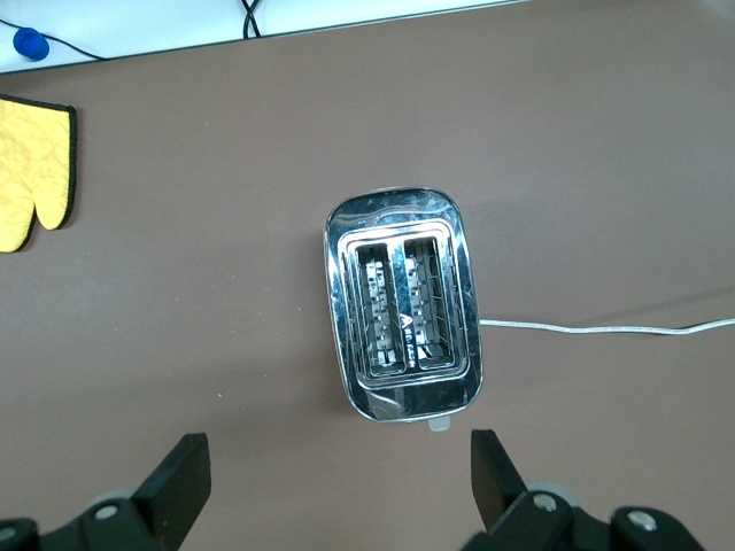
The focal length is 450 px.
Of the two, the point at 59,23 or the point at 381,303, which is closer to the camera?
the point at 381,303

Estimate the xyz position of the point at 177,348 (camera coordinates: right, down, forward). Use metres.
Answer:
(-0.283, 0.104, 0.649)

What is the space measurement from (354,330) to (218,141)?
1.236 feet

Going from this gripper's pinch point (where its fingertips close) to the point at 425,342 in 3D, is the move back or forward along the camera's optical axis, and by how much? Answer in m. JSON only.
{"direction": "forward", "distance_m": 0.348}

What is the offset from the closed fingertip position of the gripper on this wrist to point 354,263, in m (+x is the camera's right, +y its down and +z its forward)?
(-0.006, -0.075, 0.311)

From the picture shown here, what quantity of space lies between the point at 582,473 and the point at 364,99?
639 millimetres

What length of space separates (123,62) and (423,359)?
2.023 feet

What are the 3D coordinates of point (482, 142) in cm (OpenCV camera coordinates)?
(16.7, -19.9, 65.6)

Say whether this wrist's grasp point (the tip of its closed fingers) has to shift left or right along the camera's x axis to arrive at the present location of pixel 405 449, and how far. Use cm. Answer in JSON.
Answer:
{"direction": "right", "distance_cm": 6.3}

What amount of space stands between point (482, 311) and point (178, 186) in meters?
0.48

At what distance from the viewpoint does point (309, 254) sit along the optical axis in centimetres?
65.3

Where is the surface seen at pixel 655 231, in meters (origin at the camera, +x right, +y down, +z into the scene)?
(0.423, -0.068, 0.654)

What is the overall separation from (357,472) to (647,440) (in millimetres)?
429

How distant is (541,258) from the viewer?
2.143 feet

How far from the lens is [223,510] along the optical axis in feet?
2.12

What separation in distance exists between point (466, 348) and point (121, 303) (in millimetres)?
503

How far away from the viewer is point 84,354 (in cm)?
64.8

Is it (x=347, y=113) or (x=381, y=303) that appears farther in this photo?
(x=347, y=113)

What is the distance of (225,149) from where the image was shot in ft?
2.15

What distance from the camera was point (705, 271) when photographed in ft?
2.14

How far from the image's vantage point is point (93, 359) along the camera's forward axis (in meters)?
0.65

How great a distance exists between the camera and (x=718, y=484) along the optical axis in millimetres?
648

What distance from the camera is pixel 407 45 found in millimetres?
658

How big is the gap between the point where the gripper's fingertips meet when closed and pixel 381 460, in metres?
0.53
